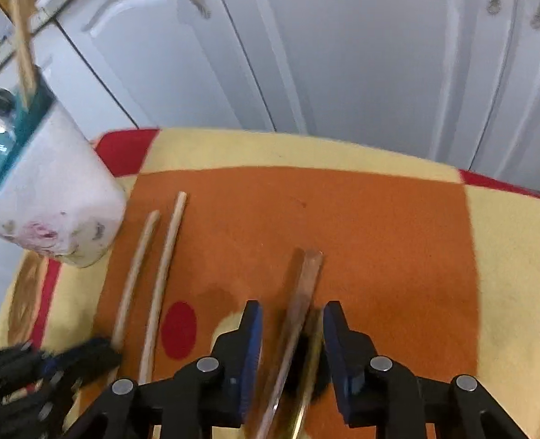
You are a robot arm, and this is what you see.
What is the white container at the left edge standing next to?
It's next to two thin, light-coloured sticks lying on the patterned surface.
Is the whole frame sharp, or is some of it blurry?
Some of it is blurry
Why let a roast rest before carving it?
So it keeps more of its juices
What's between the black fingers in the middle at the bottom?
Thin sticks or utensil handles, one of them with a brownish end, are between the fingers.
What's the distance to point (259, 311) from the camera position? Roughly is fine.
0.11 metres or so.
Give me the depth of point (330, 216). Roughly is fine.
Estimated at 0.16 metres.
